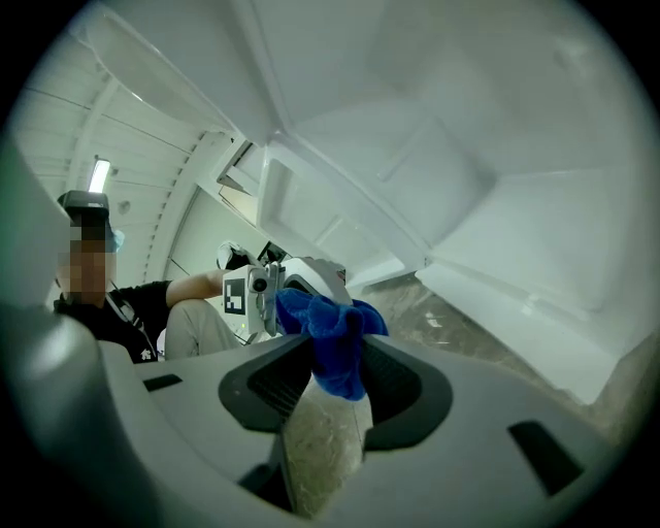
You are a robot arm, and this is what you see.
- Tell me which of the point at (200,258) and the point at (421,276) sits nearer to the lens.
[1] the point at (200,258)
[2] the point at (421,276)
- [2] the point at (421,276)
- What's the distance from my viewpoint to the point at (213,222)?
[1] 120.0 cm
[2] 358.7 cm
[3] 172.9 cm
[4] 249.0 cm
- [4] 249.0 cm
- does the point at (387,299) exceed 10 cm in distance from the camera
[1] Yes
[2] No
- [1] Yes
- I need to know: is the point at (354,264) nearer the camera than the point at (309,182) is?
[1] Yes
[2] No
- [2] No
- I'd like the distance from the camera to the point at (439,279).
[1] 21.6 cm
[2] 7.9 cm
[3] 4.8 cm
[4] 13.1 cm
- [1] 21.6 cm
